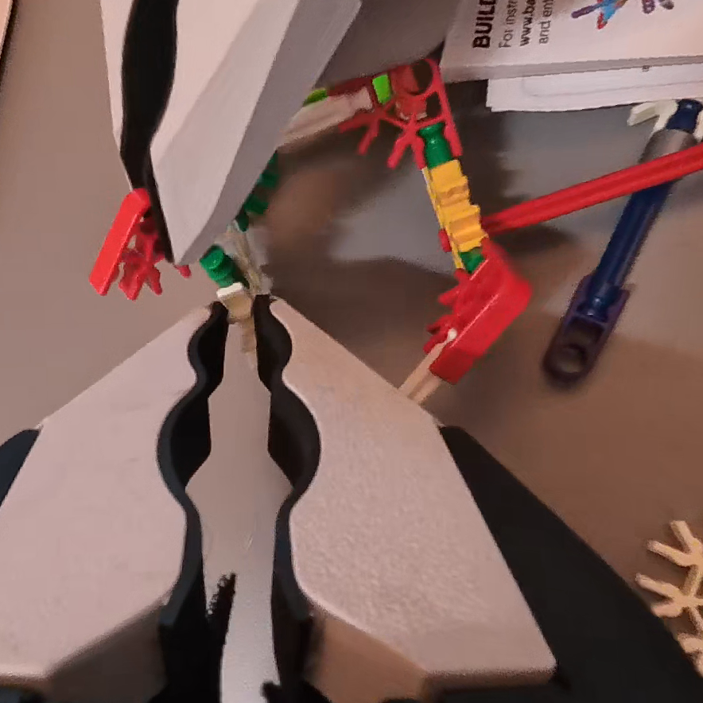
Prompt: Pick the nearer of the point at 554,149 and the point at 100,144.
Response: The point at 554,149.

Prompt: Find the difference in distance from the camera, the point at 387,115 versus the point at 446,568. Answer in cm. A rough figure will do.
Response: Approx. 7 centimeters.

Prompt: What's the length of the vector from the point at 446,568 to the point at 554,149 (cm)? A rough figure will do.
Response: Approx. 13 centimeters.

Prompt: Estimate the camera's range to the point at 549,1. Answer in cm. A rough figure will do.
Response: Approx. 16 centimeters.

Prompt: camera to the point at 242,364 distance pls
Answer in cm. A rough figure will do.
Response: Approx. 18 centimeters.

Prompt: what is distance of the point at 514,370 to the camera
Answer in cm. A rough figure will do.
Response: Approx. 17 centimeters.

